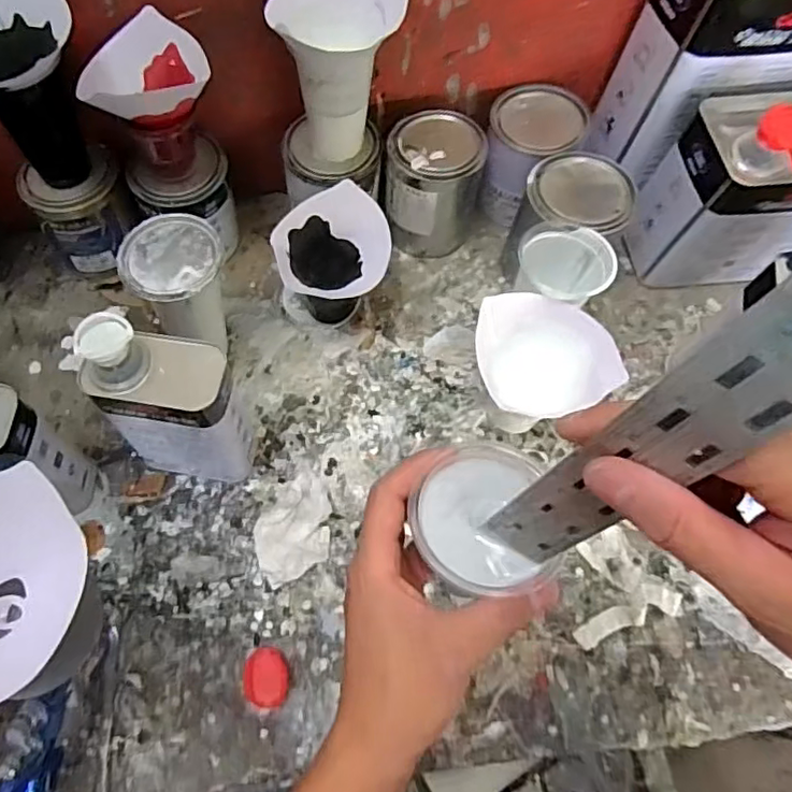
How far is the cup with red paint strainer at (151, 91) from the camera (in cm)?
61.7
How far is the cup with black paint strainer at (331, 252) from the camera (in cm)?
67.4
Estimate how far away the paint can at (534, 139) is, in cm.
73.5
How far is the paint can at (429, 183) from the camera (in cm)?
72.9
